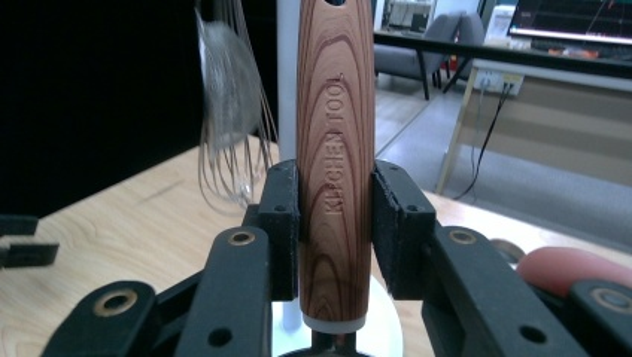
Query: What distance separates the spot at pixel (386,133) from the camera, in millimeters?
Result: Roughly 2389 mm from the viewpoint.
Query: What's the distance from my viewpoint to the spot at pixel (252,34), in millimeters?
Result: Approximately 1364 mm.
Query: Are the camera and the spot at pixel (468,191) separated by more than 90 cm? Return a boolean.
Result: true
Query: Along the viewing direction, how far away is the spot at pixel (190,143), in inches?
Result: It's roughly 57.9 in from the lens.
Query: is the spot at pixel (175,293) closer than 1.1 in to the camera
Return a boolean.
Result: false
